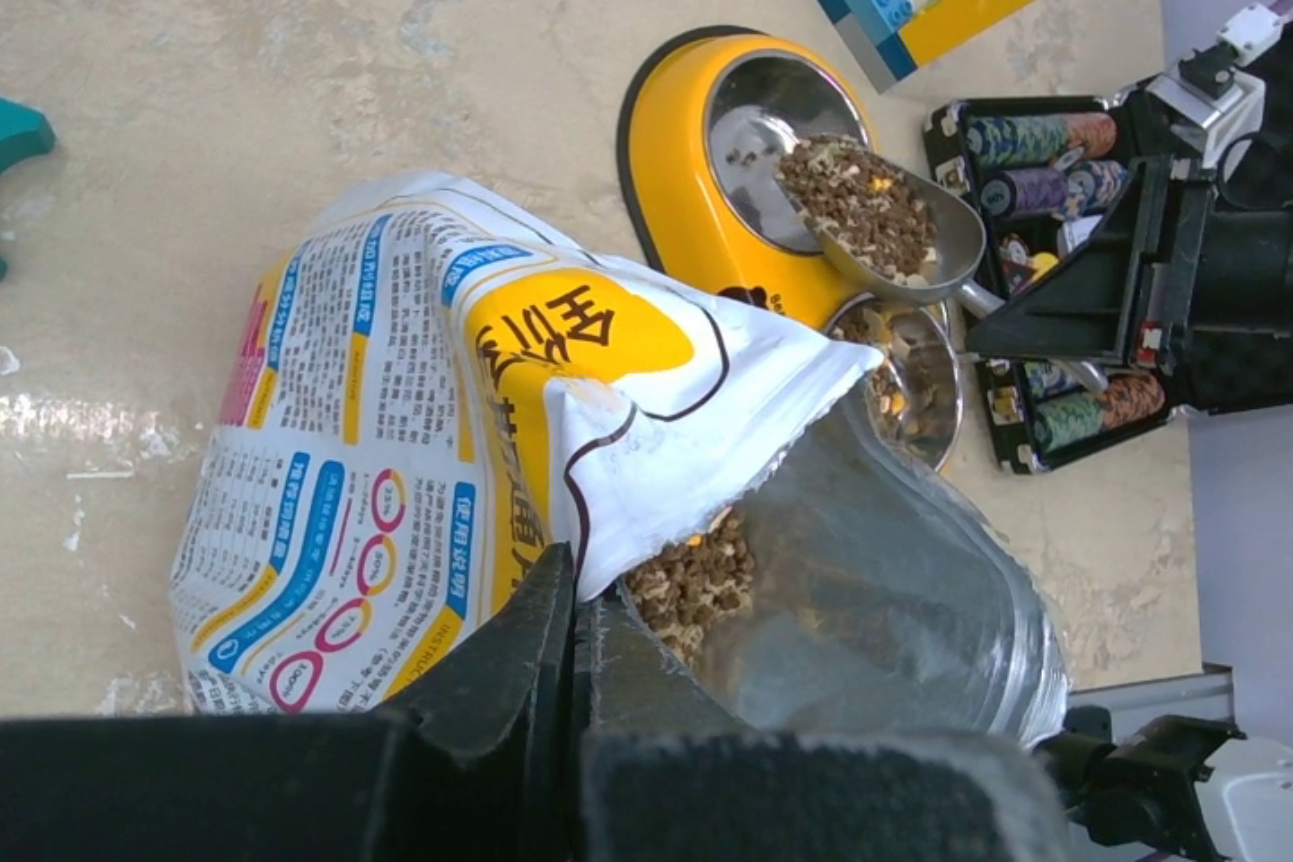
### What's the biggest dimension of the kibble at x=846, y=187? Tell me briefly.
It measures roughly 4 inches.

### How far is the kibble at x=846, y=187 away from the pet-food bag at x=501, y=399? Tell me briefly.
About 15 inches apart.

### Which one is closer to the lens, the kibble at x=846, y=187 or the pet-food bag at x=501, y=399, in this image? Tell me briefly.
The pet-food bag, I think.

